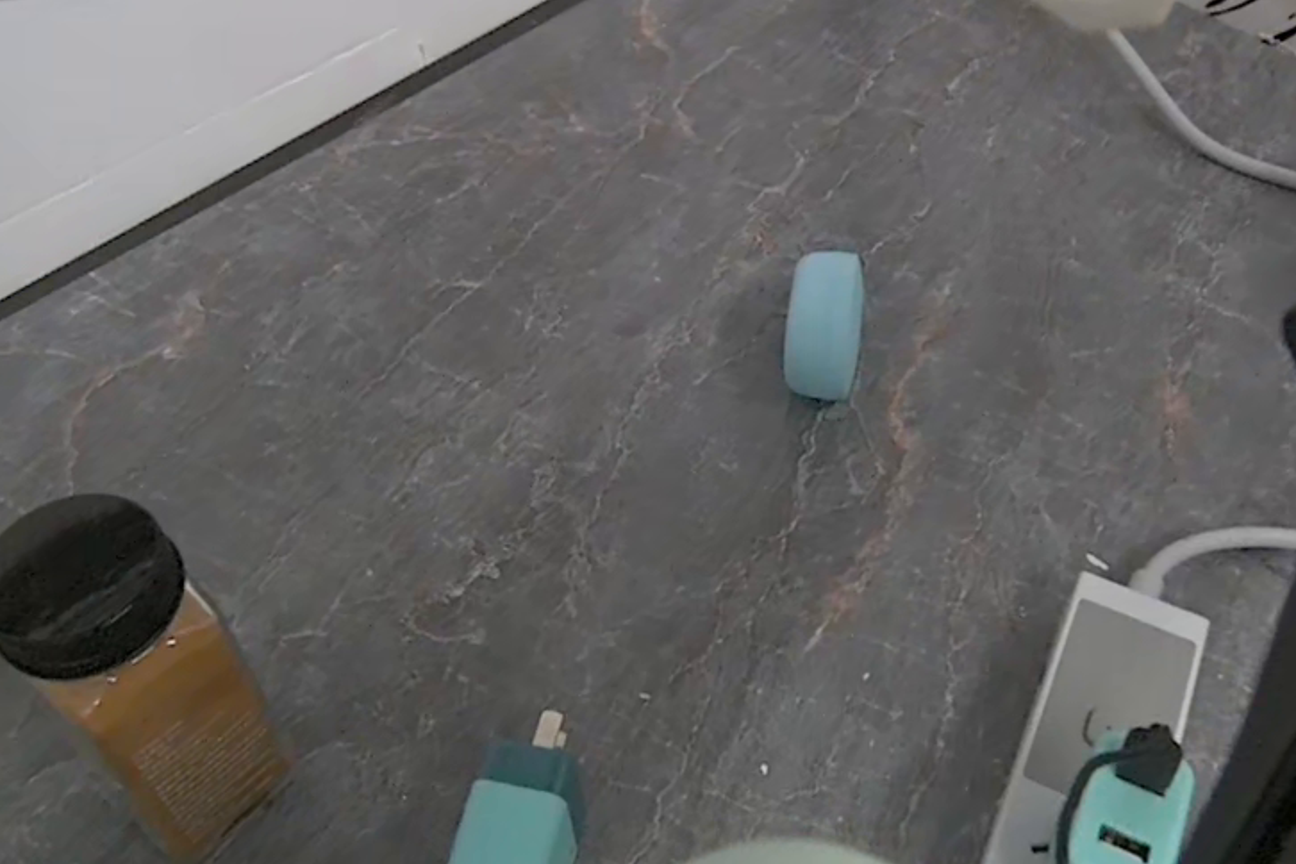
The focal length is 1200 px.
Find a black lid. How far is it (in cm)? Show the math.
Pixel: (75, 579)
Endpoints: (39, 510), (120, 662)
Apparent size = √((120 − 39)² + (662 − 510)²) = 172 px
Actual size ≈ 4.2 cm
Distance from the camera = focal length × actual size / apparent size = 1200 × 4.2 / 172 = 29.3 cm
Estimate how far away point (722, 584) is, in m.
0.420
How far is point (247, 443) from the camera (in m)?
0.445
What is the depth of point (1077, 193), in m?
0.558
